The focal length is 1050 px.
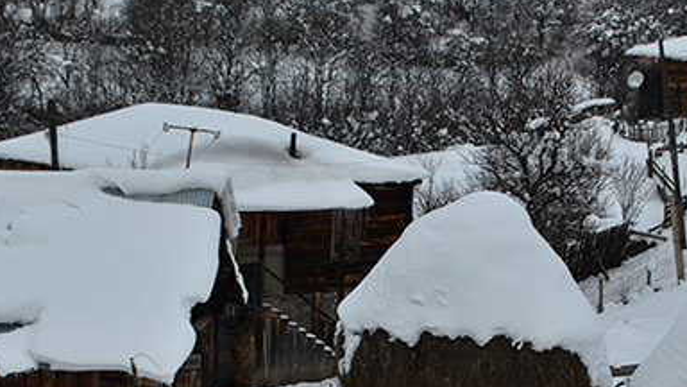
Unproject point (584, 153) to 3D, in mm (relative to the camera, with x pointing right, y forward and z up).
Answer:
(8096, 34758, 1364)

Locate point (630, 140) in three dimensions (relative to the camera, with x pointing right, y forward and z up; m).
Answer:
(13.65, 48.92, 2.53)

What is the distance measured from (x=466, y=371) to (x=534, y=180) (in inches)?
702

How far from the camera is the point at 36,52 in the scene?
59.0 meters

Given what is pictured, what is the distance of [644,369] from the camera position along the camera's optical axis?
16.6 meters

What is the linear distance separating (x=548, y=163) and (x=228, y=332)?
12560mm

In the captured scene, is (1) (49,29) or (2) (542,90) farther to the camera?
(1) (49,29)

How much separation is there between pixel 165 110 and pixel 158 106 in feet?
1.93

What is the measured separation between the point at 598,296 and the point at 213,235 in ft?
73.0

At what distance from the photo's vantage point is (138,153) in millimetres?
32453

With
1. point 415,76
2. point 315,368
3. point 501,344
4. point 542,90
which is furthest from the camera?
point 415,76

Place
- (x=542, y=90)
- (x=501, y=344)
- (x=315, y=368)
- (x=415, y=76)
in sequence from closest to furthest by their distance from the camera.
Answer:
1. (x=501, y=344)
2. (x=315, y=368)
3. (x=542, y=90)
4. (x=415, y=76)

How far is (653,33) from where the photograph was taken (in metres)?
67.0

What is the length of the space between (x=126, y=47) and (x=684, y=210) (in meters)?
37.6

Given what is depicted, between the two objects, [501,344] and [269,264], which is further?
[269,264]

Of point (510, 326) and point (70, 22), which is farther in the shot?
point (70, 22)

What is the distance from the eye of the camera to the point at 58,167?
1200 inches

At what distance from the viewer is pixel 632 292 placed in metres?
32.5

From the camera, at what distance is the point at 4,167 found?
33.7 meters

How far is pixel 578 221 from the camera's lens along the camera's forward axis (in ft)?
112

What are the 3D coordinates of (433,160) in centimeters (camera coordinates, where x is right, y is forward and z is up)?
(384, 4425, 140)

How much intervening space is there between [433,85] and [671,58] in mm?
13976

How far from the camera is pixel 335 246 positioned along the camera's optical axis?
32.1 meters
